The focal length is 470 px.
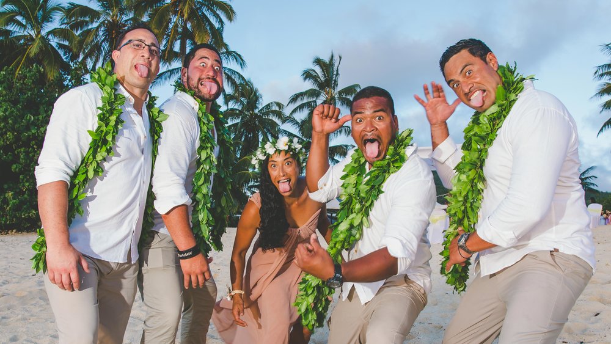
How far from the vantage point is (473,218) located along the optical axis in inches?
130

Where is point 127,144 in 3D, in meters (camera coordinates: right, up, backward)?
(-1.20, 0.19, -3.16)

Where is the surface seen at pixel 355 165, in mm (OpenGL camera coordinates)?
(412, 51, -3881)

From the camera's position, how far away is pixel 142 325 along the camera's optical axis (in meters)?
5.94

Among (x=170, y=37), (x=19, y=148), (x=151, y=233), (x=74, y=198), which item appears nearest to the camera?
(x=74, y=198)

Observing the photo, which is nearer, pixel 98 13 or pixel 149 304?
pixel 149 304

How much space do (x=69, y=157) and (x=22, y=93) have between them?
16870 mm

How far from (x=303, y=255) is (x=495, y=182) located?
1356mm

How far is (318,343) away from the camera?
5477mm

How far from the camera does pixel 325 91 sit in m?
34.4

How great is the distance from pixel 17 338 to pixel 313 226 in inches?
144

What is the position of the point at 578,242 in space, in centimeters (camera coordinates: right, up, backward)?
(163, -42, -279)

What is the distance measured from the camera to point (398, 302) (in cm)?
328

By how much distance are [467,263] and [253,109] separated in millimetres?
32075

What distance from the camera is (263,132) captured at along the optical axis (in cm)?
3438

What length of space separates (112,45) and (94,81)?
2303 cm

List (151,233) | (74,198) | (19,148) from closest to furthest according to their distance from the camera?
(74,198) → (151,233) → (19,148)

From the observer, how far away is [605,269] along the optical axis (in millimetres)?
8945

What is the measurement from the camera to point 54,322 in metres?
5.87

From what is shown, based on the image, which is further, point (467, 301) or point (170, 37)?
point (170, 37)

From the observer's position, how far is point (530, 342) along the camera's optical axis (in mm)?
2627

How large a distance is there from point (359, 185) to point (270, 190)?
1232 mm

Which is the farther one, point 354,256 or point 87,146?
point 354,256
